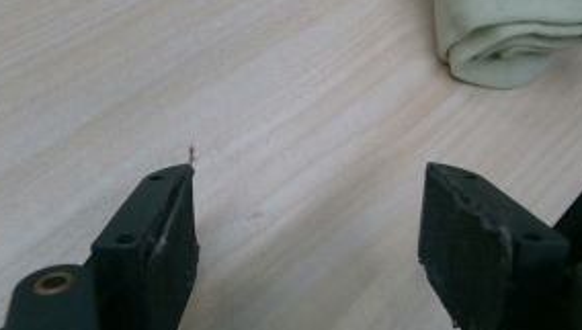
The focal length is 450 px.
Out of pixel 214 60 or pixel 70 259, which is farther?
pixel 214 60

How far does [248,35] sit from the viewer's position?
5.69 inches

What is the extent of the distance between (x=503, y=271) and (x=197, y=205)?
3.02 inches

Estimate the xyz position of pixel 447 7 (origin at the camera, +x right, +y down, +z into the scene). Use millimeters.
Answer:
(52, -53, 149)

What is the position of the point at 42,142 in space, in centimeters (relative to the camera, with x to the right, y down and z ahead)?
(-6.8, -0.6, 11.9)

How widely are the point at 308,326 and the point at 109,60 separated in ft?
0.314

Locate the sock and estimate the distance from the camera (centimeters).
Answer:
(517,1), 14.2 centimeters

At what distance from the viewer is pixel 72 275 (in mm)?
63

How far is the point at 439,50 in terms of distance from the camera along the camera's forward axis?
0.151 meters

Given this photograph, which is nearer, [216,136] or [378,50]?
[216,136]

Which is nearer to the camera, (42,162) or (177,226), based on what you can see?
(177,226)

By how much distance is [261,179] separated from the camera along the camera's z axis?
0.410 ft

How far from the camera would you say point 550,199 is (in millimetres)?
137

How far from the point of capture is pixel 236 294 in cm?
11.1

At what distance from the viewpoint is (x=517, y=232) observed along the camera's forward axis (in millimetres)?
68

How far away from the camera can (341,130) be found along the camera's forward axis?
0.444ft

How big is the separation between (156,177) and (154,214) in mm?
16

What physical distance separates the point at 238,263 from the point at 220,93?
52 mm
